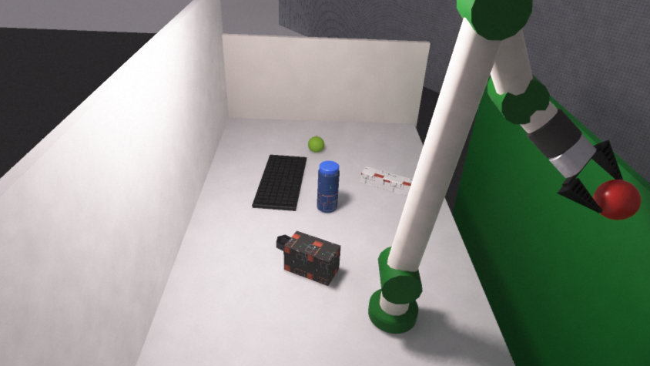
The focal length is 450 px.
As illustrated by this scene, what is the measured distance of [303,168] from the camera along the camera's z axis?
4.966ft

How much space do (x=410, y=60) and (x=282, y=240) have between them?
3.023 ft

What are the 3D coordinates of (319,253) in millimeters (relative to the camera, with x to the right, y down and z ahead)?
(-12, 166, 1072)

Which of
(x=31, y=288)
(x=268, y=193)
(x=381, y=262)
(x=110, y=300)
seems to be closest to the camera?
(x=31, y=288)

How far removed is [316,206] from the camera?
1.347 meters

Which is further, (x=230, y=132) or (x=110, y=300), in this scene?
(x=230, y=132)

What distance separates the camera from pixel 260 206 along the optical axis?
1.334 meters

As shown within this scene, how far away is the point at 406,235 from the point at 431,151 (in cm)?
18.4

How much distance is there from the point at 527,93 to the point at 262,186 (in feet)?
2.763

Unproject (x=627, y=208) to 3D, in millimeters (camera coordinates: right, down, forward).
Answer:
(536, 45, 800)

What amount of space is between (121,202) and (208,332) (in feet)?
1.133

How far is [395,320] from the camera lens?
96.7cm

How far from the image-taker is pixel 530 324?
138.9 cm

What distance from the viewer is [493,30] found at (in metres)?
0.635

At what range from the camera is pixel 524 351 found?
56.04 inches

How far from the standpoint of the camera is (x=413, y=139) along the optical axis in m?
1.756

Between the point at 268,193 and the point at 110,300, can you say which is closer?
the point at 110,300

